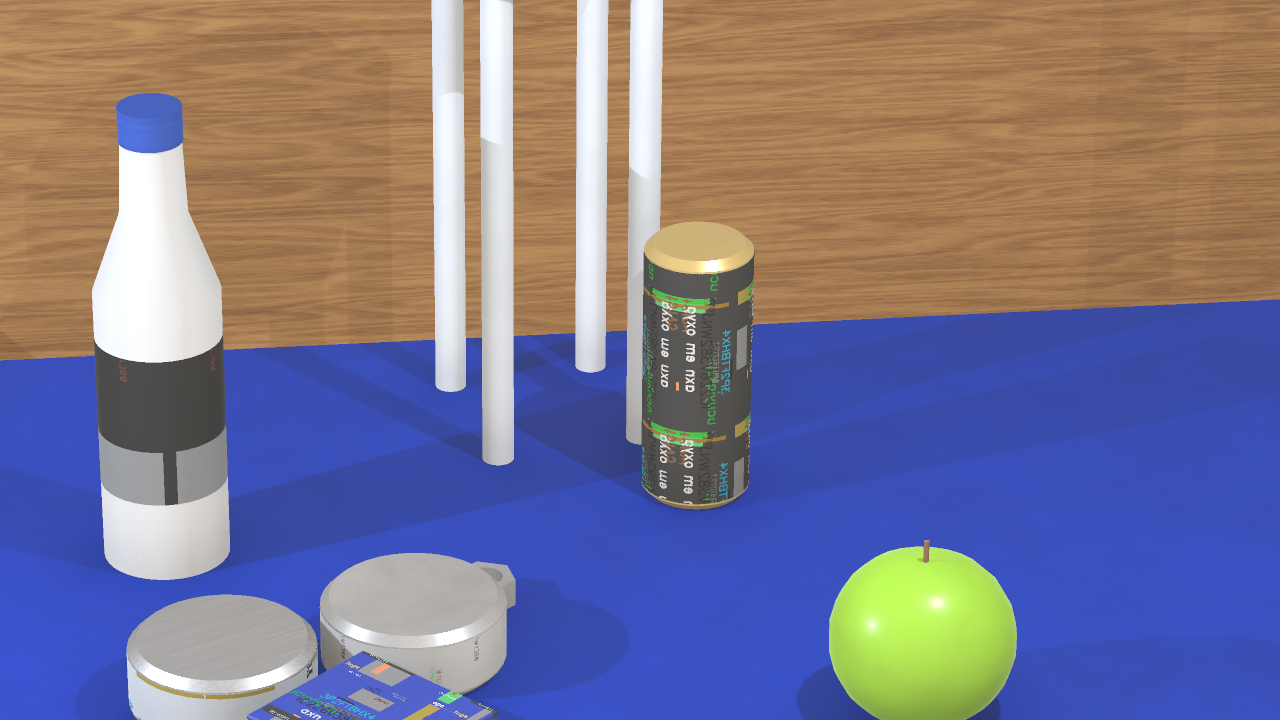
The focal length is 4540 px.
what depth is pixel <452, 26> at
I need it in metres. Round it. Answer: 2.2
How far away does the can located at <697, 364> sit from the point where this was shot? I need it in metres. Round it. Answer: 2.2
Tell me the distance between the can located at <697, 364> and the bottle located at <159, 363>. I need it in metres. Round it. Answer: 0.3
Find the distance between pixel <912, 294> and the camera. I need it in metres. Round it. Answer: 2.6
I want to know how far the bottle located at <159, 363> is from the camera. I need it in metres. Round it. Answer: 2.1
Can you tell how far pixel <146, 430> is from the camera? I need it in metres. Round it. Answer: 2.1
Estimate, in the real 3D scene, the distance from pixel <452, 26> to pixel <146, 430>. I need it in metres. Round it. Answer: 0.3
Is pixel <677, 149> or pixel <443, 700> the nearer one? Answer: pixel <443, 700>
